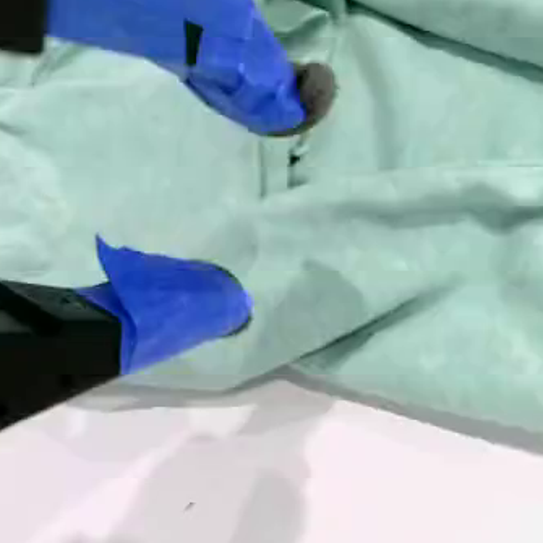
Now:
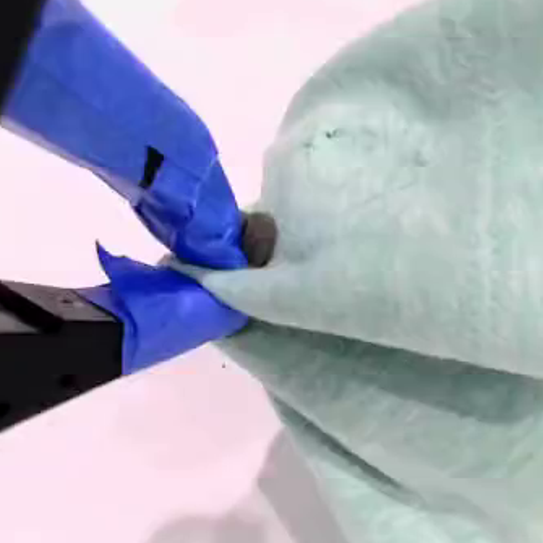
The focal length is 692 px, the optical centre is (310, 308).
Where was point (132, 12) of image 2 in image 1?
out of view
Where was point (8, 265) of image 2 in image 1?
out of view
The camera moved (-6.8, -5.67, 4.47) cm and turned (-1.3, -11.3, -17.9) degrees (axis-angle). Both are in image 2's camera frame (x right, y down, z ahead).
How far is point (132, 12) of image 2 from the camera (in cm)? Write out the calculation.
Match in image 1: out of view, so can't triangulate
Estimated depth ≈ 35.7 cm
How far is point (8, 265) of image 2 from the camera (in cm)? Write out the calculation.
Match in image 1: out of view, so can't triangulate
Estimated depth ≈ 29.1 cm
